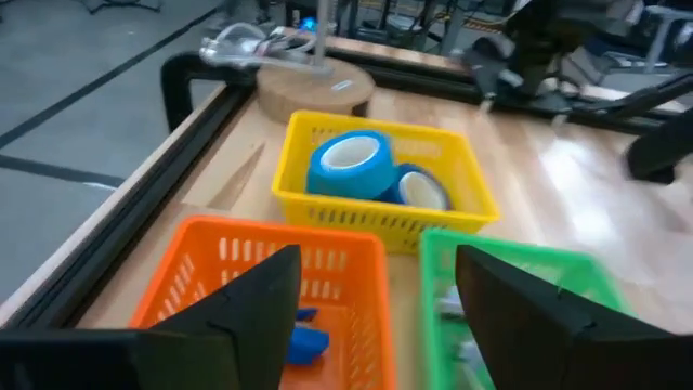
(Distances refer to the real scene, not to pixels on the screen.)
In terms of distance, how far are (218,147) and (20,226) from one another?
1.33m

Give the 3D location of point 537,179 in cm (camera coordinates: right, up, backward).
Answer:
(20.7, 2.1, -38.3)

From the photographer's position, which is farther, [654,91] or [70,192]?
[70,192]

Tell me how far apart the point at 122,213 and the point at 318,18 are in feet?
0.91

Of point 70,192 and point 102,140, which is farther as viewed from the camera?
point 102,140

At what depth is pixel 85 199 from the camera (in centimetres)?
132.8

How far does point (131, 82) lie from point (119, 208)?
7.330 ft

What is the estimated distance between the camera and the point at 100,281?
0.706 feet

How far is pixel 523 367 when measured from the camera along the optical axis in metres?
0.07

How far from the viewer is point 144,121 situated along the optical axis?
1772 millimetres

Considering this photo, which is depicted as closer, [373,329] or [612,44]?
[373,329]

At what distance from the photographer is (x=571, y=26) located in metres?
0.42

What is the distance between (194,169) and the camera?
313mm

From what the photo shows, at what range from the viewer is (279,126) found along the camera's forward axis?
0.39 metres

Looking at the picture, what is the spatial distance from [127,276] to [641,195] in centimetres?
50.2

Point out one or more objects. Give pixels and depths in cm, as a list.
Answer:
- yellow basket [378, 221]: 23.9 cm
- orange basket [225, 251]: 20.5 cm

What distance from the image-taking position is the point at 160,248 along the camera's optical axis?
9.60 inches

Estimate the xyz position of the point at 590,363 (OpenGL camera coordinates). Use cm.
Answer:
(3.9, -2.6, -5.5)
